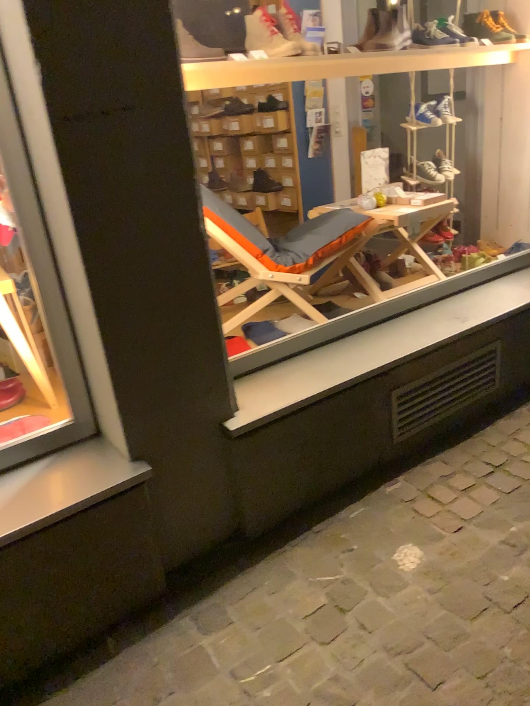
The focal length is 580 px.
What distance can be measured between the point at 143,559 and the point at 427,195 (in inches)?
74.3

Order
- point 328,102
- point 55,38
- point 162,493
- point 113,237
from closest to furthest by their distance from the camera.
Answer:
point 55,38 → point 113,237 → point 162,493 → point 328,102

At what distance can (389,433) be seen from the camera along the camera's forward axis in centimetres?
219

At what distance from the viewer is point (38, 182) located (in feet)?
4.71

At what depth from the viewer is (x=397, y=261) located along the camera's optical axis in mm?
3258

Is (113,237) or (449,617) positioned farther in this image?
(449,617)

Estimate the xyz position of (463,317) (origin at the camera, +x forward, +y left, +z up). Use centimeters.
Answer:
(237, -81, 11)

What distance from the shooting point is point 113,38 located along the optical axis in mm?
1323

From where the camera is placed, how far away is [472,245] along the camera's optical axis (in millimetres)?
3254

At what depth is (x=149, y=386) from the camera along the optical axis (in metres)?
1.62

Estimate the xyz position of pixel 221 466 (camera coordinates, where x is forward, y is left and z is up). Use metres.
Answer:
(1.83, 0.13, -0.38)

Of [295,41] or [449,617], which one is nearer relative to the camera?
[449,617]

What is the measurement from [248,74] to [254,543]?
1655 mm

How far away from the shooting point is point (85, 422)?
1768mm

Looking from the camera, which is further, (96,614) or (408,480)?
(408,480)

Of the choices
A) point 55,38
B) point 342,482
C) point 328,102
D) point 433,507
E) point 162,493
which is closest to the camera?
point 55,38

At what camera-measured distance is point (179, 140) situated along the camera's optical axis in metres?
1.48

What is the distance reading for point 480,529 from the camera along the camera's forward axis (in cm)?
184

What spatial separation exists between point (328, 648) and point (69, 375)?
1.03 m

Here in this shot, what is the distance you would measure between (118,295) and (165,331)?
0.56 ft

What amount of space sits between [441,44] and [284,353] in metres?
1.63

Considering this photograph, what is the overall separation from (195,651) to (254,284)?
52.3 inches

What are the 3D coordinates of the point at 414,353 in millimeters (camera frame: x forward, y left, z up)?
(2137, -550, -28)
